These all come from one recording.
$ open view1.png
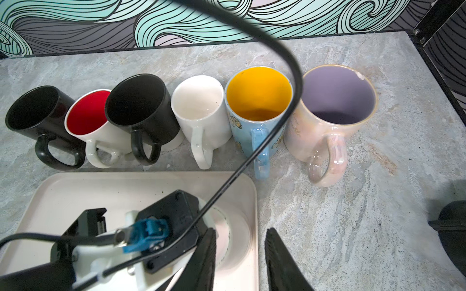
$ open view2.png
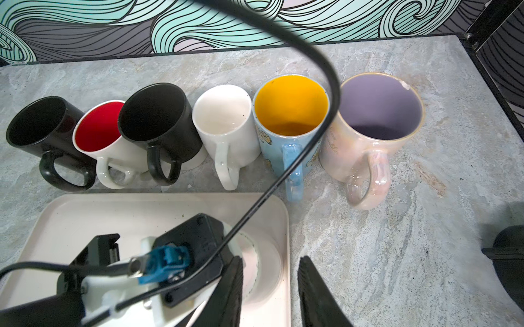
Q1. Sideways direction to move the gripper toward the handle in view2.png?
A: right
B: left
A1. B

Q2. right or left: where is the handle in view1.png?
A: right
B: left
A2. B

